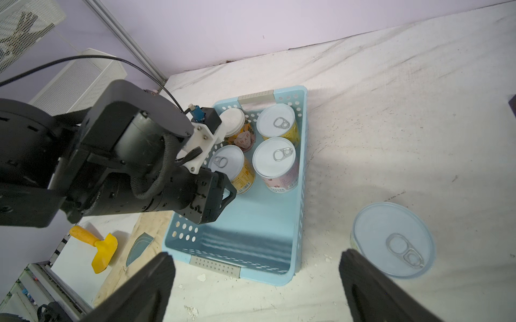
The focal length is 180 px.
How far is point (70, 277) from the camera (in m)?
0.443
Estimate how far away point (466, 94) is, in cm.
29.8
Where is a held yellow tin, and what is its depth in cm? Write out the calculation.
Location: (245, 175)
Edges: (217, 150), (252, 184)
Size in pixels = √((252 - 217)² + (184 - 150)²) = 49 px
Real size ≈ 9.3 cm
Depth = focal length · real size / size in pixels = 180 · 9.3 / 49 = 34.2 cm
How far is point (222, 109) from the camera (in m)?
0.411
